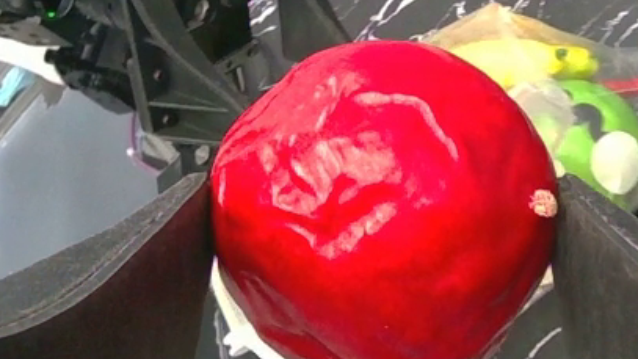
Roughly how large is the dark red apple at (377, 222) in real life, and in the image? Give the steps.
Actual size ≈ 6.6 cm
Opposite edges: (262, 338), (505, 95)
Apparent size = √((505 - 262)² + (338 - 95)²) = 344 px
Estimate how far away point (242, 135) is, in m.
0.133
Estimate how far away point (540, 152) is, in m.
0.135
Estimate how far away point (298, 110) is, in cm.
12.8
